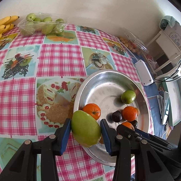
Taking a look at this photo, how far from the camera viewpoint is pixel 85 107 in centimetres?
15.8

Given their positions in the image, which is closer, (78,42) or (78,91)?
(78,91)

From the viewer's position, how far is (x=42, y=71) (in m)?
0.174

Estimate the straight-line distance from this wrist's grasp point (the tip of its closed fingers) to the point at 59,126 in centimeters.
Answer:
5.7

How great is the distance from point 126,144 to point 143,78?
341 mm

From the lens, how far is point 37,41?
0.203 meters

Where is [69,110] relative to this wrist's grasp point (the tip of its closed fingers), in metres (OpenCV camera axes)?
(-0.034, -0.006, 0.039)

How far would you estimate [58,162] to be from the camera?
111 millimetres

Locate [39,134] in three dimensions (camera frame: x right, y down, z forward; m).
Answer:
(-0.095, 0.080, 0.122)

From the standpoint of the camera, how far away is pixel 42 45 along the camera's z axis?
0.667ft

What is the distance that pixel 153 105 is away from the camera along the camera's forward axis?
0.999 feet

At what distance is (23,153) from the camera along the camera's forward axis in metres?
0.040

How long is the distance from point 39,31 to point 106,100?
1.044 ft

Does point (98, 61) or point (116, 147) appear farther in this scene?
point (98, 61)

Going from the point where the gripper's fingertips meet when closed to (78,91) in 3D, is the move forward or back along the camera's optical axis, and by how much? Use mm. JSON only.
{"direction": "forward", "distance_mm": 27}

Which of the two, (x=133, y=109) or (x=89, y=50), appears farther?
(x=89, y=50)

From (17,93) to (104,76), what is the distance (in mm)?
209

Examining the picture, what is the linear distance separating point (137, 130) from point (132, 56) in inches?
15.08

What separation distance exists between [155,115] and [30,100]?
44.3 centimetres

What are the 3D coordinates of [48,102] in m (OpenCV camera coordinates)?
(-0.083, 0.023, 0.155)

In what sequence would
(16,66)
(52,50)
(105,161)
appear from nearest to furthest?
(105,161) → (16,66) → (52,50)

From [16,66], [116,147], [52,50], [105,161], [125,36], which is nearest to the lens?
[116,147]

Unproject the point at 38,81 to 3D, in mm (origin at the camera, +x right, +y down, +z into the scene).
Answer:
(-113, -22, 161)

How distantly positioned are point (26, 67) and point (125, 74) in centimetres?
26.6

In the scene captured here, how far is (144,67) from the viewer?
31.2cm

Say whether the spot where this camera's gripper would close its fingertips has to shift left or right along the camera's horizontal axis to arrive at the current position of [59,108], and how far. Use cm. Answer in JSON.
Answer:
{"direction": "left", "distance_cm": 5.2}

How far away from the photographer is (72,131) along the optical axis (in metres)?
0.102
